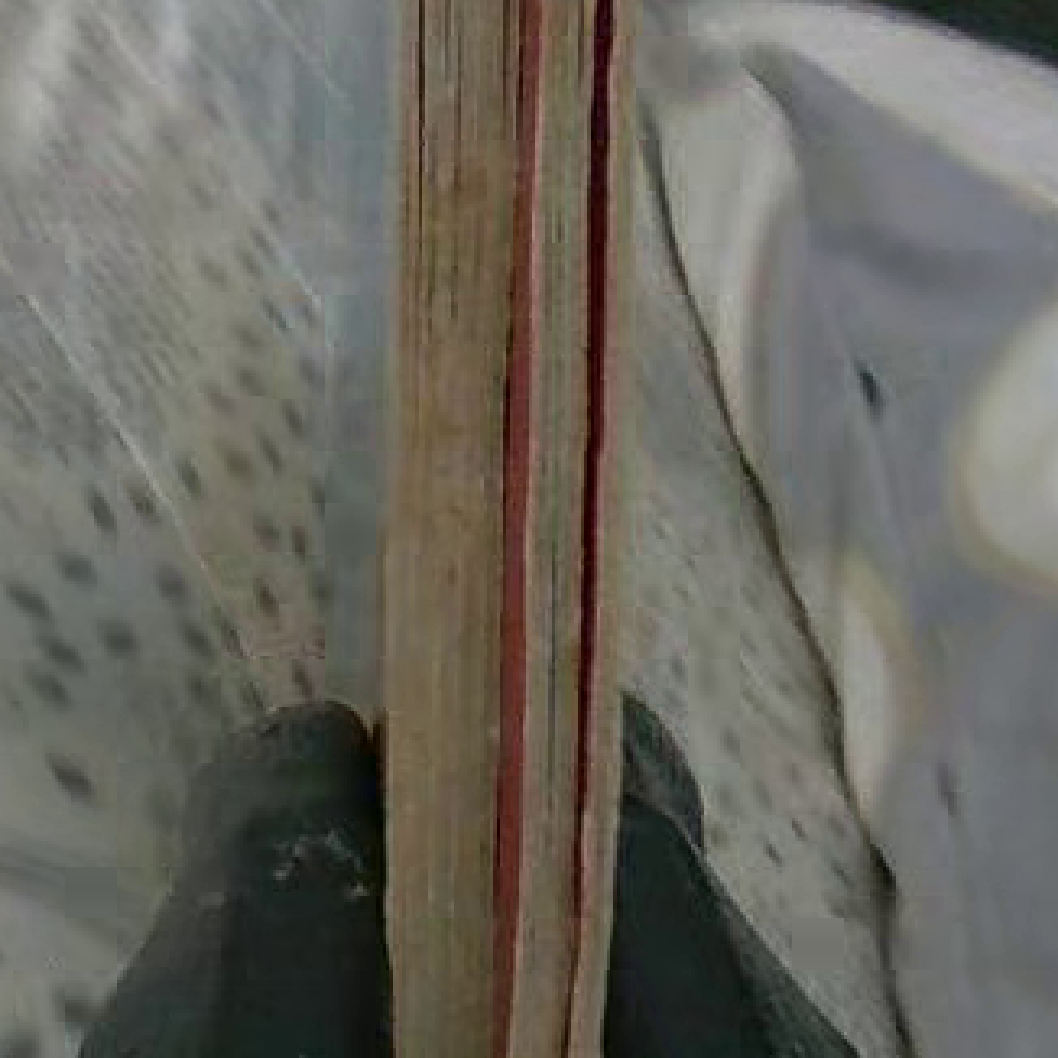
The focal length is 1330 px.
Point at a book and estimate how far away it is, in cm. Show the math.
Position in the image: (501, 696)
Edge pixels: (385, 639), (609, 644)
Size in pixels = sqrt((609 - 385)^2 + (644 - 639)^2) = 224 px
Actual size: about 1.1 cm
Depth = focal length * actual size / size in pixels = 1330 * 1.1 / 224 = 6.5 cm
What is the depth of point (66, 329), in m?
0.24
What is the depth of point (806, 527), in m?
0.42
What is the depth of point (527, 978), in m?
0.06
